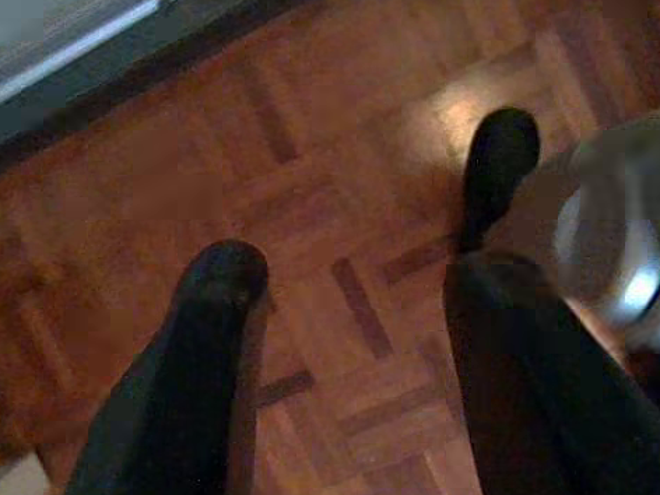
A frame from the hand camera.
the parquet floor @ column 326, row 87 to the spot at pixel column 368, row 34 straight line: 6.9 cm
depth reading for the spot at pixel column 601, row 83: 59.1 cm
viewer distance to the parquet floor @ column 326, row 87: 60.6 cm
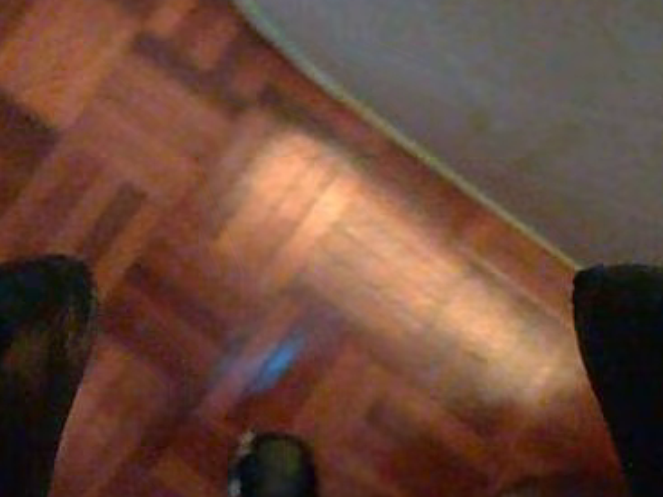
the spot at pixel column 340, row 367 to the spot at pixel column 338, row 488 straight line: 10.8 cm
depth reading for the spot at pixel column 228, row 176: 65.9 cm
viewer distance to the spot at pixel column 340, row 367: 65.8 cm
